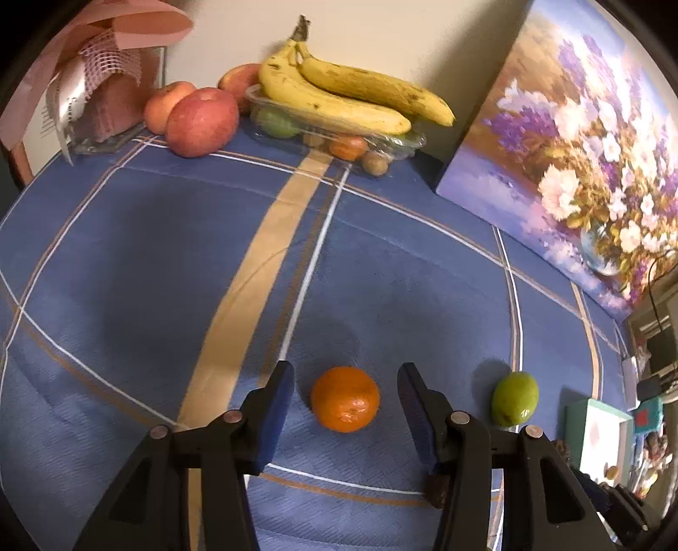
* **the orange at (344, 396) real width:** 3.5 cm
* **more distant: the orange at (344, 396) or the green fruit at (516, 393):** The green fruit
